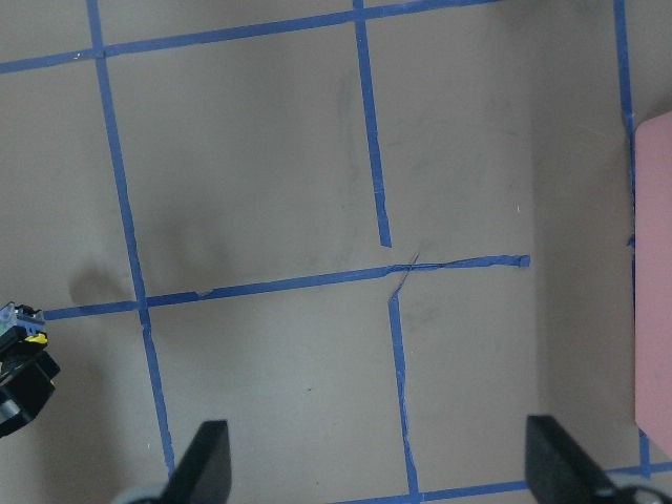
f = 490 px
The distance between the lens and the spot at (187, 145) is 45.8 cm.
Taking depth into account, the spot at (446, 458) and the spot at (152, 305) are 33.0 cm apart.
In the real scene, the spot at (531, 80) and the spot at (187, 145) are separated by 32.5 cm, point to point.
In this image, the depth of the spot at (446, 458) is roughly 49.0 cm.
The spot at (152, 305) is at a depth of 47.5 cm.
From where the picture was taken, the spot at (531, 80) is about 44.8 cm away.
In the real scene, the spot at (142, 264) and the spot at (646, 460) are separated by 53.8 cm, point to point.
